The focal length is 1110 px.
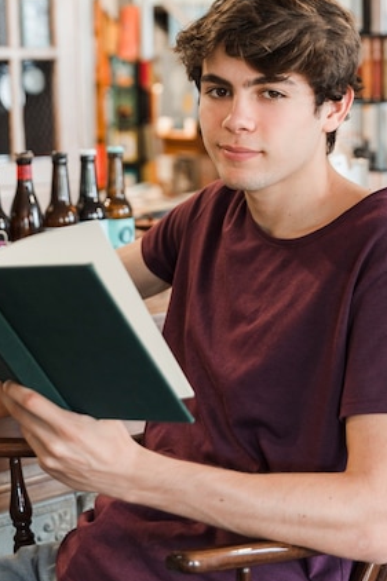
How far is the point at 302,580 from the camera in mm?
1428

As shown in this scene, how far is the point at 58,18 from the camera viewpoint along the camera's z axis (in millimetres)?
4308

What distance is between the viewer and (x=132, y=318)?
109 cm

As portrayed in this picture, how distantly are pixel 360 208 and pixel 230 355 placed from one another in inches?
10.3

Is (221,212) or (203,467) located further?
(221,212)

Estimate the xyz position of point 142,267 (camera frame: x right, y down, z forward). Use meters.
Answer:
(-0.09, -0.04, 1.85)

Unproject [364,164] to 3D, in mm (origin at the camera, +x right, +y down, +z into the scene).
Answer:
(457, -338, 2984)

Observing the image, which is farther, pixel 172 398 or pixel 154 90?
pixel 154 90

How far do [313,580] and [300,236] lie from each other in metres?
0.45

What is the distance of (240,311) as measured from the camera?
154 centimetres

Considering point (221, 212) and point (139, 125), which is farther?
point (139, 125)

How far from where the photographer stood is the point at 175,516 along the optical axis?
147 cm

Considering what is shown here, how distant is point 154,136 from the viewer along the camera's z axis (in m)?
7.97

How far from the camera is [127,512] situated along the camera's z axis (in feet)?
4.91

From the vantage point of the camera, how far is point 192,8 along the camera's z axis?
21.4 ft

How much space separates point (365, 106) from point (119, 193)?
2.71 meters

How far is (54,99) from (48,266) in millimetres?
3425

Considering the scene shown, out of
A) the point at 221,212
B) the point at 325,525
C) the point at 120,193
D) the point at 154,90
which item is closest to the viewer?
the point at 325,525

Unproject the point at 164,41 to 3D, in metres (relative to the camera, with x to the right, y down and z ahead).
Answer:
(-0.21, -1.78, 7.90)

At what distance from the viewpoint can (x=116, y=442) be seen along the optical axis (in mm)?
1255

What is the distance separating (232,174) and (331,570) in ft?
1.76

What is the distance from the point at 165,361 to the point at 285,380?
0.38 m

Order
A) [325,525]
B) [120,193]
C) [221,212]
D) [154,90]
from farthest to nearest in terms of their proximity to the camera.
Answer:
1. [154,90]
2. [120,193]
3. [221,212]
4. [325,525]
